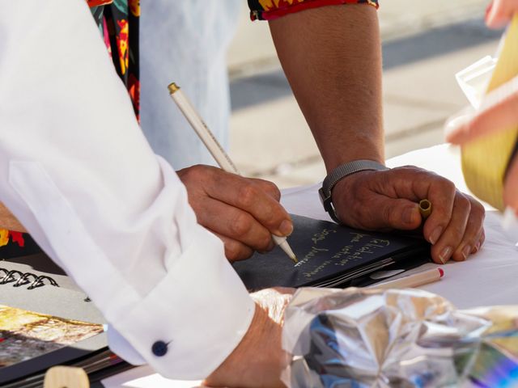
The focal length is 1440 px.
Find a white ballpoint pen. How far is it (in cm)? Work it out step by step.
Location: (214, 147)
Edge pixels: (171, 84), (295, 262)
Size in the image = √((295 − 171)² + (262 − 84)²) = 217 px
Actual size ≈ 14.3 cm
Depth = focal length × actual size ÷ size in the image = 1440 × 14.3 ÷ 217 = 94.9 cm
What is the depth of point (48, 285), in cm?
87.1
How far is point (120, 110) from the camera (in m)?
0.774
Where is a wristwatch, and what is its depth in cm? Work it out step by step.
Location: (340, 176)
Edge pixels: (321, 201), (372, 160)
Size in the image = √((372 − 321)² + (201 − 160)²) = 65 px
Actual size ≈ 4.8 cm
Depth = focal length × actual size ÷ size in the image = 1440 × 4.8 ÷ 65 = 106.3 cm
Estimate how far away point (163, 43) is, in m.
1.416
